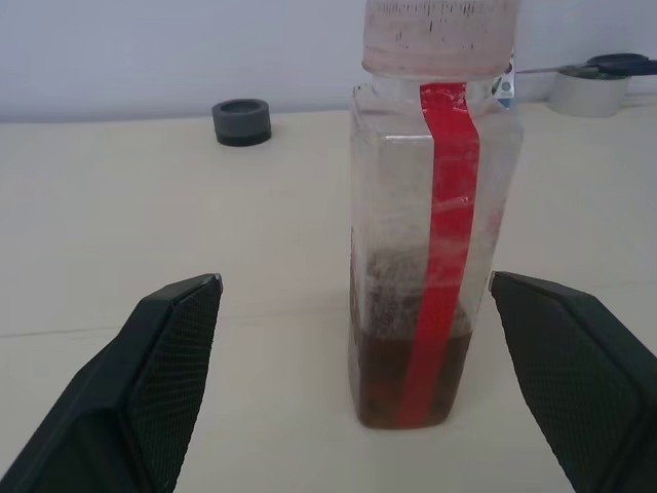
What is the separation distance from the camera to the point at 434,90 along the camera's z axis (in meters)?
0.109

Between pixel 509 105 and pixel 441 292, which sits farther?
pixel 509 105

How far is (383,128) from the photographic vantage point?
4.15 inches

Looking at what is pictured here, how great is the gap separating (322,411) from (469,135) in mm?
134

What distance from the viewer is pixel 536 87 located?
539mm

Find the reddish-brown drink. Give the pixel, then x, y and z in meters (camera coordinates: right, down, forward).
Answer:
(384, 379), at (0.022, 0.049, 0.154)

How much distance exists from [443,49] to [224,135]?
366mm

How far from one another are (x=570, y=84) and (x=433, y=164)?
1.660ft

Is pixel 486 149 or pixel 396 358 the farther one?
pixel 396 358

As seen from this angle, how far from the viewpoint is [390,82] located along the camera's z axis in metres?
0.114

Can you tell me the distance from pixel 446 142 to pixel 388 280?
0.047 meters

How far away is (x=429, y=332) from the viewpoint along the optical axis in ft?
0.462

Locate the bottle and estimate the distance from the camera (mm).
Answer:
(431, 235), 120 mm

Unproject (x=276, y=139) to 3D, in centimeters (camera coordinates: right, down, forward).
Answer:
(-5.7, -12.4, 45.3)

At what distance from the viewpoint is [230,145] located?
0.437 metres

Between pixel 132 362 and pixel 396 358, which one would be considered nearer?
pixel 132 362

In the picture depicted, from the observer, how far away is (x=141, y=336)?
68mm

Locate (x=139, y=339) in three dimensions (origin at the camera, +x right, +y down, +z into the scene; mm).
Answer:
(-31, 15, 67)

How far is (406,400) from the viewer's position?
0.161 meters
